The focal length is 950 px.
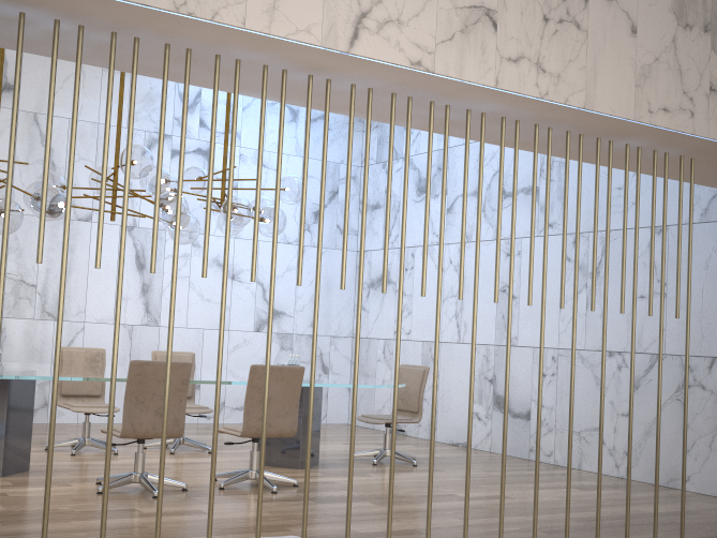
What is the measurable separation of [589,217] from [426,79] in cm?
607

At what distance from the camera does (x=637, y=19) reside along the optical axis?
209 inches

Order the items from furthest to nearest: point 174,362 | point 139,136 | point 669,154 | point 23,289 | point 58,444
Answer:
point 139,136, point 23,289, point 58,444, point 174,362, point 669,154

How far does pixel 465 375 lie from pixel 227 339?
10.6ft

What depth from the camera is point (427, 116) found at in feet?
17.6

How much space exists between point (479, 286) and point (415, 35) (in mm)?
7414

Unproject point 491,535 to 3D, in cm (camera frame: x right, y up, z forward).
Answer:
(87, -175, 632)

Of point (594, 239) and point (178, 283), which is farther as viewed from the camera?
point (178, 283)

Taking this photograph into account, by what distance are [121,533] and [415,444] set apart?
6.38m

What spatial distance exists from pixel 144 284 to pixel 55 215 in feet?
15.6

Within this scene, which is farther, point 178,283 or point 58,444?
point 178,283

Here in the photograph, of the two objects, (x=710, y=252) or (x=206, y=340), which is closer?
(x=710, y=252)

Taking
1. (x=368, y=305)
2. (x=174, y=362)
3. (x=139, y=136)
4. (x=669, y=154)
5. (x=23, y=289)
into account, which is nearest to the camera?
(x=669, y=154)

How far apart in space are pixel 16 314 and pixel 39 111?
97.4 inches

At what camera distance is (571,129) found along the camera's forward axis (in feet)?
18.1

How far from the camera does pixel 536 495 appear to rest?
514 centimetres

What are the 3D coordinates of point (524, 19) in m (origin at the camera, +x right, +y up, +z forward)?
(0.83, 1.25, 4.83)

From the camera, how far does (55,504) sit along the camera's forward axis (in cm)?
635

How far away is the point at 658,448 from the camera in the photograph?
224 inches

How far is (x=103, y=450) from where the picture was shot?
362 inches

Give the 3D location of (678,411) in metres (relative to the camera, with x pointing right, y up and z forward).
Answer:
(3.01, -1.34, 9.18)

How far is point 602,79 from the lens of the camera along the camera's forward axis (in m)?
5.13

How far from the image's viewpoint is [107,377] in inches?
281
